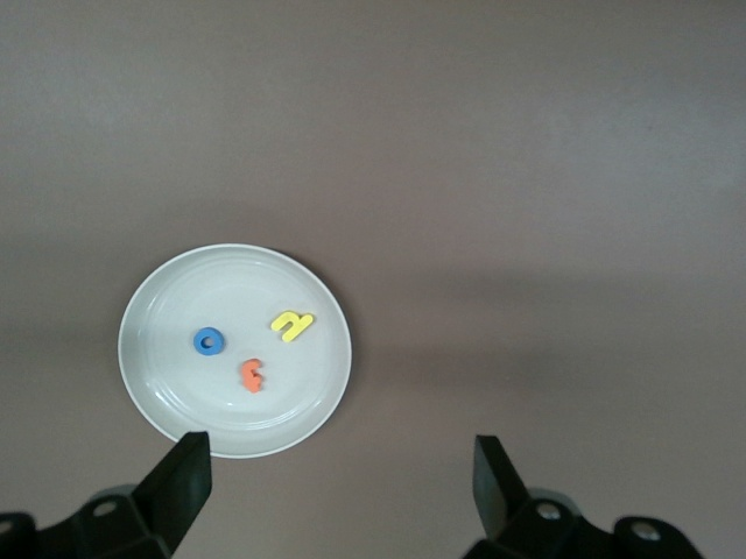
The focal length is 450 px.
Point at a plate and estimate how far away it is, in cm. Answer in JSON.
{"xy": [216, 328], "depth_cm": 40.5}
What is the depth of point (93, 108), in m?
0.36
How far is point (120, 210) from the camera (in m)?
0.38
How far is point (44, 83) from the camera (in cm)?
35.7
